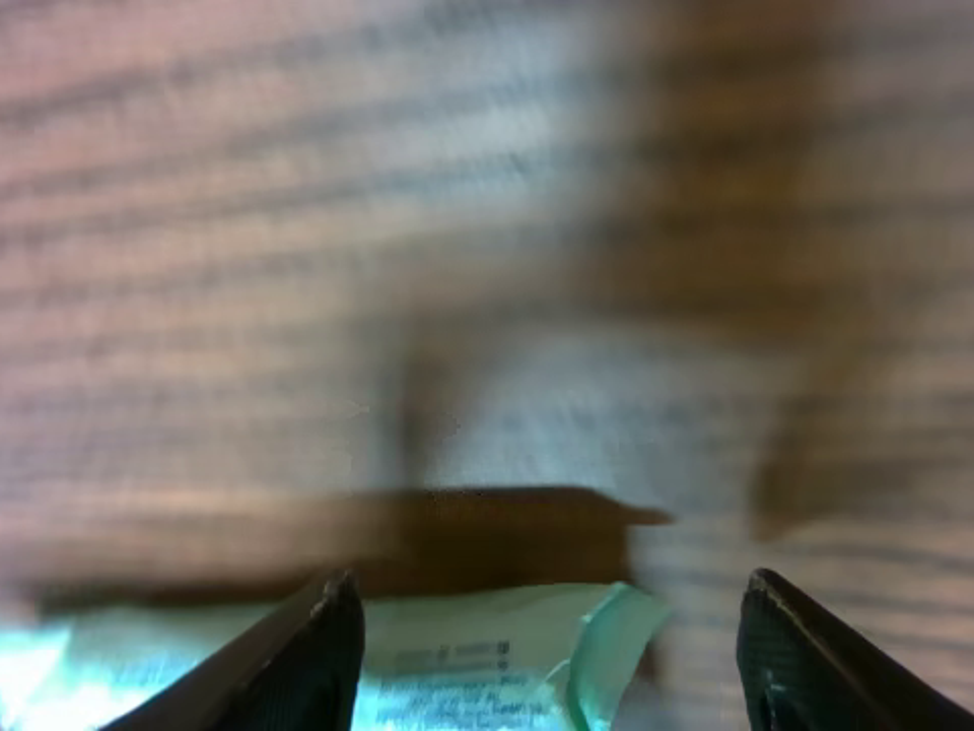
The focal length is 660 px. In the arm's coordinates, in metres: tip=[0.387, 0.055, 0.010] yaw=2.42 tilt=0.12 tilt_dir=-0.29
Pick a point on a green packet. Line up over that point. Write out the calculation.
Green packet: pixel (516, 658)
Going straight down, the gripper lands at: (558, 525)
Gap right in the picture ~ -0.004 m
Gap up in the picture ~ -0.009 m
Picture right, in the arm's axes = (cos(yaw), sin(yaw)) = (cos(2.42), sin(2.42)) = (-0.751, 0.661)
Picture up, in the arm's axes = (-sin(yaw), cos(yaw)) = (-0.661, -0.751)
Move = gap right * picture right + gap up * picture up = -0.004 * (-0.751, 0.661) + (-0.009) * (-0.661, -0.751) = (0.009, 0.004) m
New position = tip + move = (0.387, 0.055) + (0.009, 0.004) = (0.396, 0.059) m
Length of the move = sqrt(0.009**2 + 0.004**2) = 0.010 m
Lined up already (within 0.02 m)? 0.010 < 0.02, so yes
